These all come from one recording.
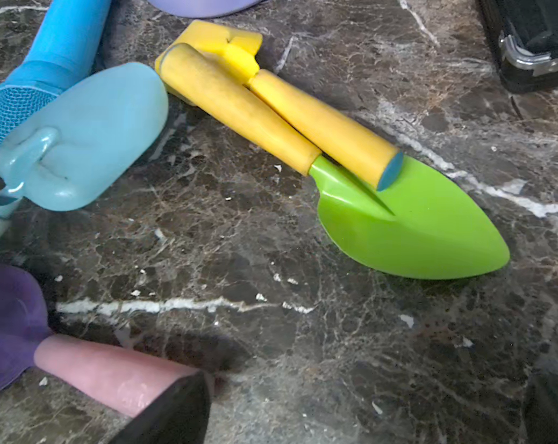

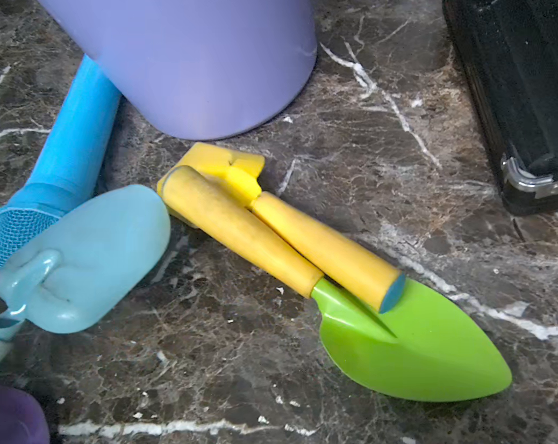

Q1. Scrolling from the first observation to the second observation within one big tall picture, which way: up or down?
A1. up

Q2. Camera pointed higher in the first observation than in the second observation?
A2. no

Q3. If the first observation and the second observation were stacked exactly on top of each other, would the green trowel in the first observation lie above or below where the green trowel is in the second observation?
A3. above

